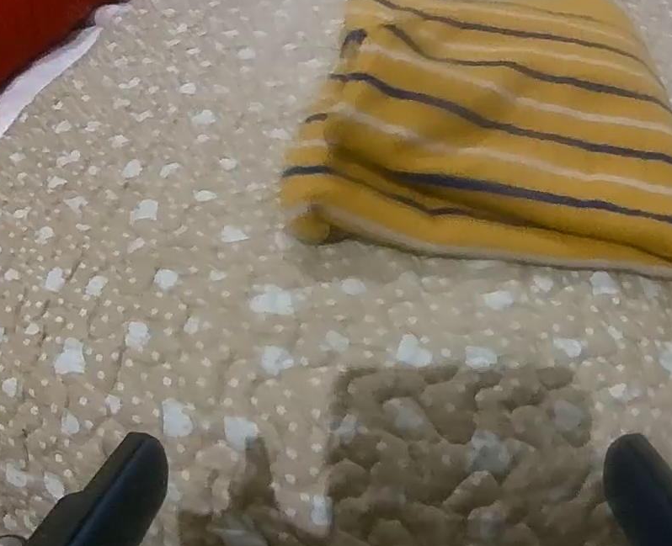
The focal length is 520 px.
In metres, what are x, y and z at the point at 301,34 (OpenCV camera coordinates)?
(-0.031, -0.195, 0.394)

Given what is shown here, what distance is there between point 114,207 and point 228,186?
6.4 centimetres

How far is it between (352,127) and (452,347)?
0.099 meters

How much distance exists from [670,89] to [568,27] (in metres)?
0.140

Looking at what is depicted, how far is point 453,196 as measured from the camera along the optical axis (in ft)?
0.712

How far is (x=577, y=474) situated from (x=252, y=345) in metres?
0.129

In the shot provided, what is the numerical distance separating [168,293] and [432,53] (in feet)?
0.556

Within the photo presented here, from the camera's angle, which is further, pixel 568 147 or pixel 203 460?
pixel 568 147

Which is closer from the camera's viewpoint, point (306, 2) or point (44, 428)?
point (44, 428)

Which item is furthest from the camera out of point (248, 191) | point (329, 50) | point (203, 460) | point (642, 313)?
point (329, 50)

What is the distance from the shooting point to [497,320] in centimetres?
19.6

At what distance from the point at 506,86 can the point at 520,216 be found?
69 millimetres

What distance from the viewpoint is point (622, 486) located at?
0.313 feet

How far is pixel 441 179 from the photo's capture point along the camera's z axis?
0.706 feet

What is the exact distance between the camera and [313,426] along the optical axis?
0.175m

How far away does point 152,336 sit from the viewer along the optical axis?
20.3 cm

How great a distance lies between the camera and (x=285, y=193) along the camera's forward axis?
0.715 feet

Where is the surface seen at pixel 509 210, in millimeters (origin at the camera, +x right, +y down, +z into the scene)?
(75, -27, 214)

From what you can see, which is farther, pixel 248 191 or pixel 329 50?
pixel 329 50

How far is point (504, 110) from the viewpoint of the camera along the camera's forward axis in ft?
0.747

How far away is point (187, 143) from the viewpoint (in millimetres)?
295

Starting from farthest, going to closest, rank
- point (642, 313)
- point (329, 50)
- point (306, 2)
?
point (306, 2), point (329, 50), point (642, 313)

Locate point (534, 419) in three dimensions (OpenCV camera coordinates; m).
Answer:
(0.070, 0.052, 0.169)
